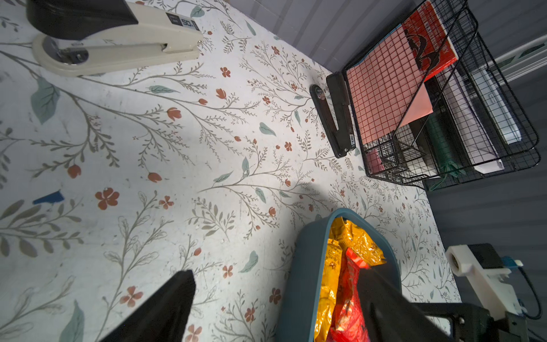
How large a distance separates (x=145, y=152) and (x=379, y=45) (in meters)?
0.525

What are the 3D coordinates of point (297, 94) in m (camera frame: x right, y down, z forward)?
(0.047, -0.137, 0.369)

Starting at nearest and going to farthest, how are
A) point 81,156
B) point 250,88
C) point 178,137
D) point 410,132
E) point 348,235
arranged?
point 81,156 < point 178,137 < point 348,235 < point 250,88 < point 410,132

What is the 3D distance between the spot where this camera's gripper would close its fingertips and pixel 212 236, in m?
0.126

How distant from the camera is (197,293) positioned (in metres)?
0.180

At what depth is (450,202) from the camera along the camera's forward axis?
0.620 meters

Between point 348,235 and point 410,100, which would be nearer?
point 348,235

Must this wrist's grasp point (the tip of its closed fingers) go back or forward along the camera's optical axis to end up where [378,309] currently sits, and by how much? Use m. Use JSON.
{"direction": "back", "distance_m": 0.017}

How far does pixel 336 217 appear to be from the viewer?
0.239 metres

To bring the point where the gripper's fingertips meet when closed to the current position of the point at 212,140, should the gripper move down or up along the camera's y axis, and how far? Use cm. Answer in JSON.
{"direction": "up", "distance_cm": 8.6}

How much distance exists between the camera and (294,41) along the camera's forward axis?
1.440 feet

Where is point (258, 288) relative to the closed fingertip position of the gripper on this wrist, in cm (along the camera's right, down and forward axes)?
(-1.6, 7.3, 12.0)

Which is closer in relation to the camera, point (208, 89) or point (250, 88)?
point (208, 89)

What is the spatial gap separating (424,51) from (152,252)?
53.5 cm

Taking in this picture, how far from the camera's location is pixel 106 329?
0.141 meters

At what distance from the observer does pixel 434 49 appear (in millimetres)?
361

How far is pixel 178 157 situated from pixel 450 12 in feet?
1.848

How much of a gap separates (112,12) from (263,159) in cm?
19.7

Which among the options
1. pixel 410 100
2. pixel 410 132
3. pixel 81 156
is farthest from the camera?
pixel 410 132

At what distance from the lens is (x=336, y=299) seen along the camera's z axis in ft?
0.681

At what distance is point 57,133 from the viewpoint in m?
0.156

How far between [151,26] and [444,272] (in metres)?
0.778

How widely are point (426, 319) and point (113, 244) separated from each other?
8.02 inches

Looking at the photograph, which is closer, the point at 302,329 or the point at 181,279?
the point at 181,279

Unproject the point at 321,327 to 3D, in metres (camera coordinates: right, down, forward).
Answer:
(0.047, 0.141, 0.185)

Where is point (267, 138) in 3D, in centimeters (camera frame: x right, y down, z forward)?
(-0.9, -4.5, 28.9)

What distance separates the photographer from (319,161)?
349 mm
